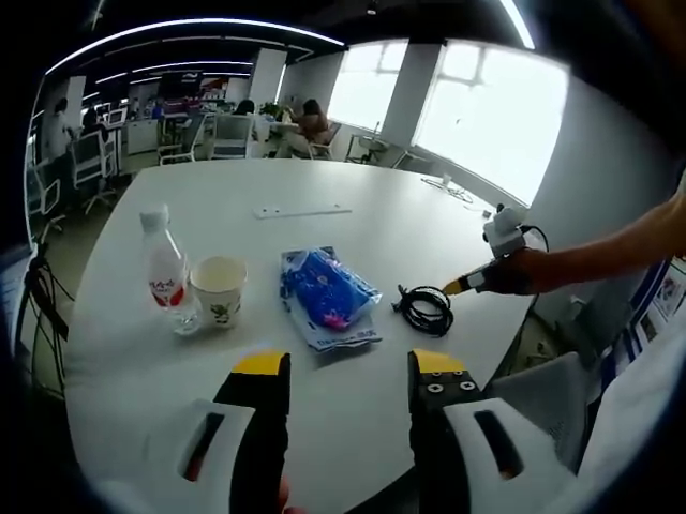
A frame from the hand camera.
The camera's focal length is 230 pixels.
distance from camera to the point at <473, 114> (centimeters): 200.6
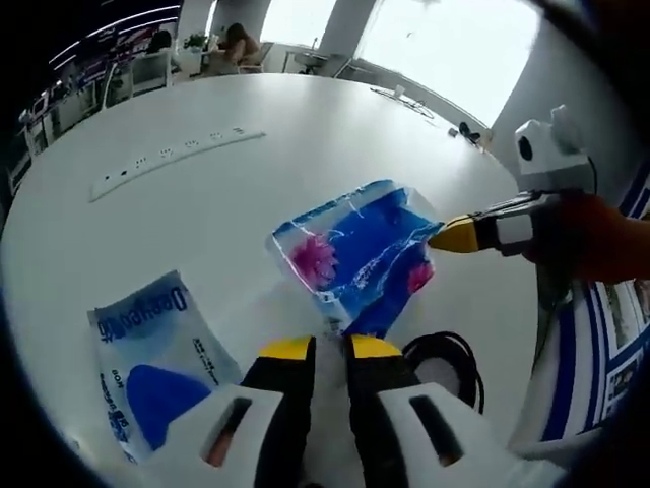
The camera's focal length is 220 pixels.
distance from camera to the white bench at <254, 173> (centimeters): 23.8
